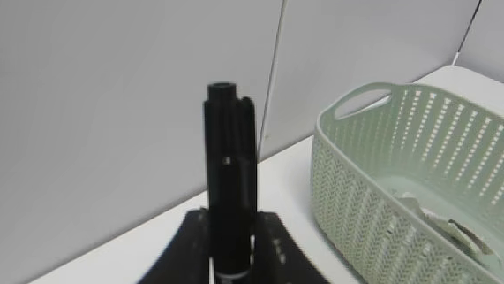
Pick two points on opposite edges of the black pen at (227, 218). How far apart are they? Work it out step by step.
Physical size ≈ 1.1 cm
Endpoints: (210, 219), (252, 218)
Size in the image = √((252 - 210)² + (219 - 218)²) = 42 px
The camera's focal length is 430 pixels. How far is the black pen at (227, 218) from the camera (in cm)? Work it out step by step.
Distance = focal length × physical size / size in the image = 430 × 1.1 / 42 = 11.3 cm
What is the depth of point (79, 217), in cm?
29.9
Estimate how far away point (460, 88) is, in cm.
58.4
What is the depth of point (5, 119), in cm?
22.9
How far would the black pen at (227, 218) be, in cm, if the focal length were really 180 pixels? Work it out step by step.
Distance = focal length × physical size / size in the image = 180 × 1.1 / 42 = 4.7 cm
